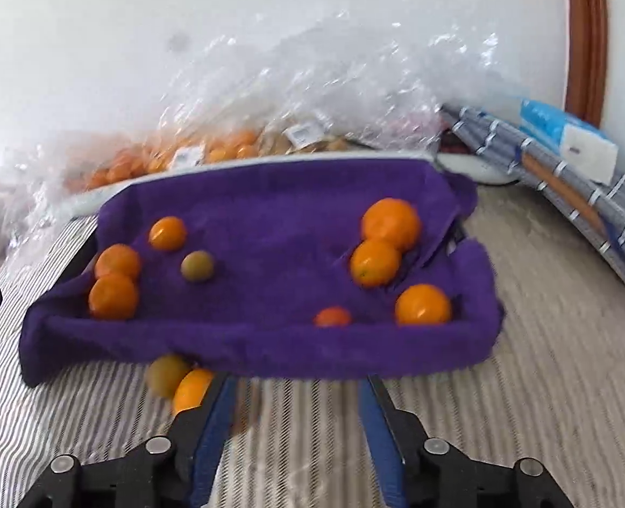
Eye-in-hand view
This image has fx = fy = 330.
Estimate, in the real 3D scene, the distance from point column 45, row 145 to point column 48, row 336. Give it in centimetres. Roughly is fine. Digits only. 27
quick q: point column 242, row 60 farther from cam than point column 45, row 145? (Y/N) Y
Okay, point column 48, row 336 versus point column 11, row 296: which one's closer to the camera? point column 48, row 336
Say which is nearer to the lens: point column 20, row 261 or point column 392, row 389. point column 392, row 389
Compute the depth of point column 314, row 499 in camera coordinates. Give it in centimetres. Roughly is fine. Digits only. 13
